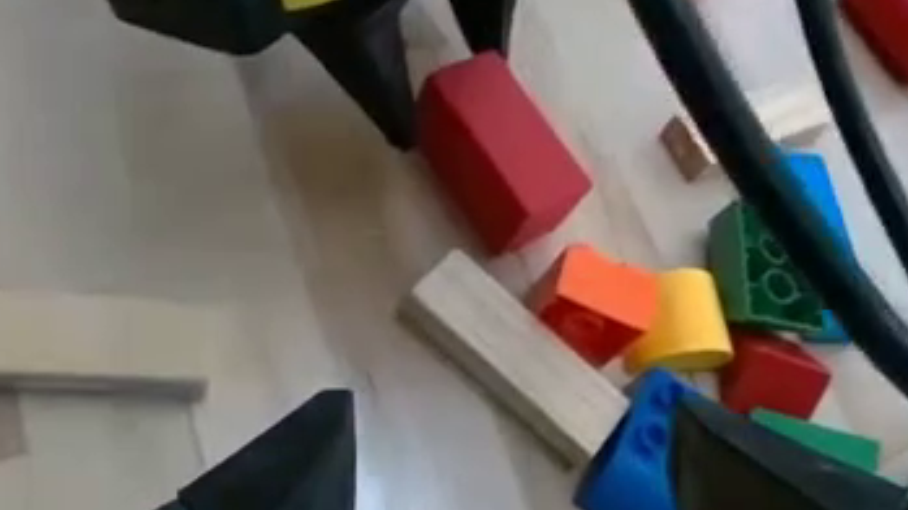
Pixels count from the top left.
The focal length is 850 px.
- Distance check: which is farther from the gripper's fingertips, the green block located at x=771, y=300 or the orange block located at x=591, y=300?
- the green block
- Is the gripper located left or right of the yellow block located at x=682, y=344 in the camera view?
- left
- Which way along the image's horizontal axis does the green block located at x=771, y=300 need to go to meet the red block located at x=506, y=165? Reply with left or right.
- left
